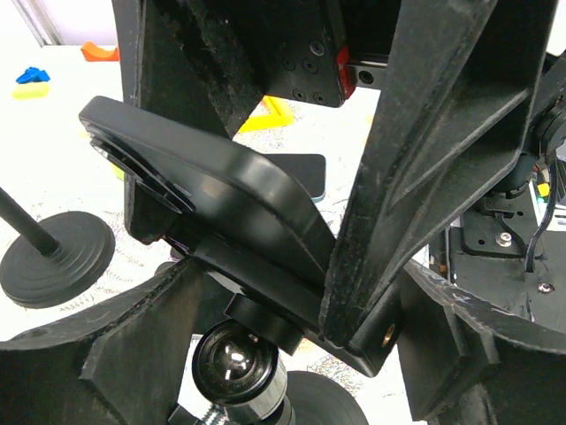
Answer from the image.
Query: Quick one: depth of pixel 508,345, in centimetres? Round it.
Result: 6 centimetres
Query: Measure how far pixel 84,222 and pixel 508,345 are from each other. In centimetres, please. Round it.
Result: 45 centimetres
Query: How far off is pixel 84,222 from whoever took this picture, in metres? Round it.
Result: 0.43 metres
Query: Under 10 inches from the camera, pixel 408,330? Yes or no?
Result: Yes
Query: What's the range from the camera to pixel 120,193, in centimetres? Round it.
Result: 47 centimetres
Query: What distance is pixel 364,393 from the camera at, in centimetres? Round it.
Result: 29 centimetres
